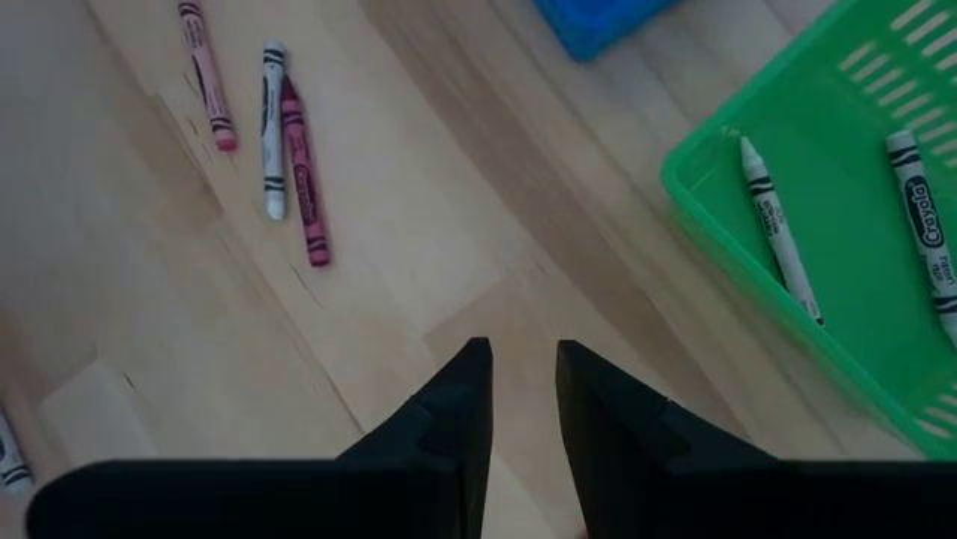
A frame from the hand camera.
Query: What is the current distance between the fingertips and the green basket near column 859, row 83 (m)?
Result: 0.193
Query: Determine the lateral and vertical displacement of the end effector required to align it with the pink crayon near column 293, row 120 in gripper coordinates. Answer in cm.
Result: left: 9.9, up: 4.2
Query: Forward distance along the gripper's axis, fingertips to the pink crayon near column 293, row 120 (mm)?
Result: 142
